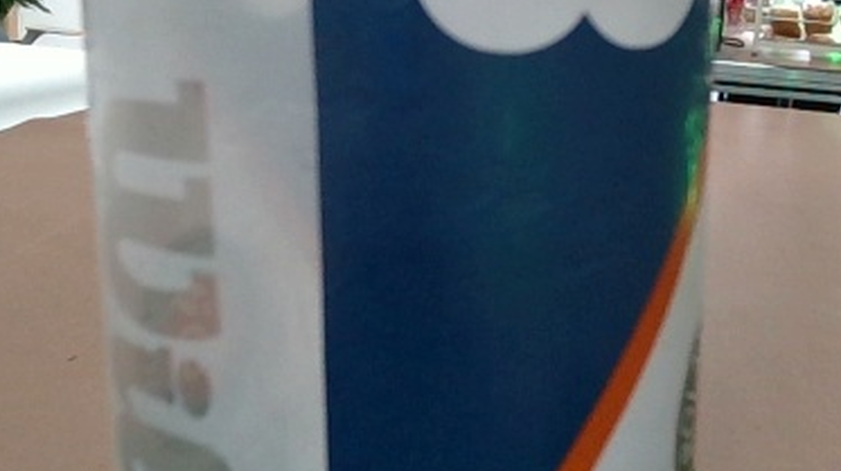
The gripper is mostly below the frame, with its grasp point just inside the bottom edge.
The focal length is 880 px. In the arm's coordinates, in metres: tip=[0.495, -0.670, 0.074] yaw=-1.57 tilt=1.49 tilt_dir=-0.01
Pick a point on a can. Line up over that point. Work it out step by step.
Can: pixel (427, 100)
Where the gripper would land: below the image
Error right in the image: about 0.000 m
Error up in the image: about -0.078 m, ignoring height (the point only appears above the landing spot because of the viewpoint)
Image right, in the arm's axes = (cos(yaw), sin(yaw)) = (cos(-1.57), sin(-1.57)) = (0.001, -1.000)
Image up, in the arm's axes = (-sin(yaw), cos(yaw)) = (1.000, 0.001)
Move = error right * image right + error up * image up = 0.000 * (0.001, -1.000) + (-0.078) * (1.000, 0.001) = (-0.078, 0.000) m
Goal = tip + move = (0.495, -0.670) + (-0.078, 0.000) = (0.417, -0.670) m
Distance to move = sqrt((-0.078)^2 + 0.000^2) = 0.078 m
Lined up already (within 0.02 m)? 0.078 >= 0.02, so no
